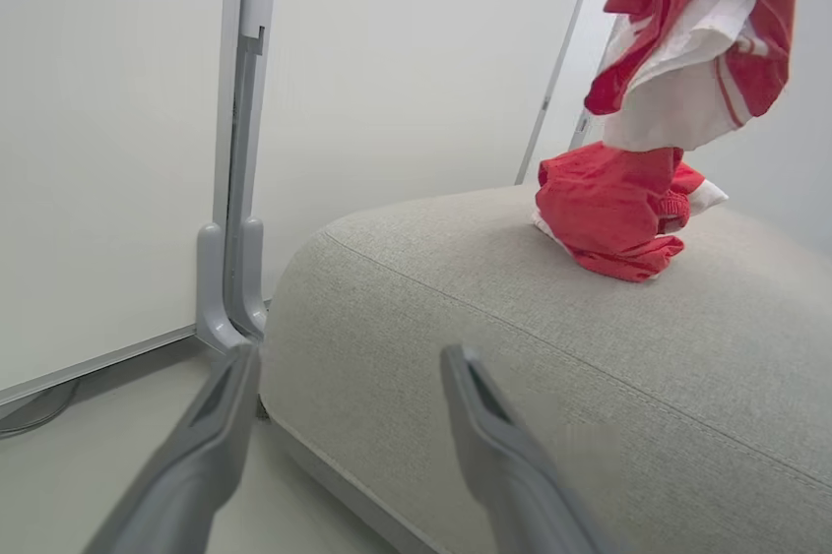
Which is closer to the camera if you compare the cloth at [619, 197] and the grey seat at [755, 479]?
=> Pretty sure it's the grey seat.
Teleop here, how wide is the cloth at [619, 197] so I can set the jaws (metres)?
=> Something like 0.127m.
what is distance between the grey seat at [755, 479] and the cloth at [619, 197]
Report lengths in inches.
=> That's roughly 8.5in.
